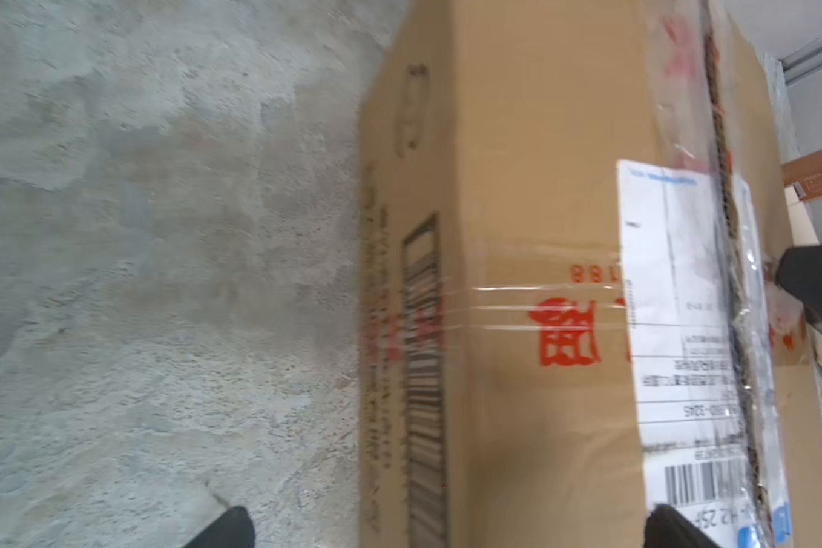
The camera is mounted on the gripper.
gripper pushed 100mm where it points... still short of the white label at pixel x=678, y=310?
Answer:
No.
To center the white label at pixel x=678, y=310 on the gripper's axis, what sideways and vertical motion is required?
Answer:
The gripper should go 7.9cm right and 2.2cm up.
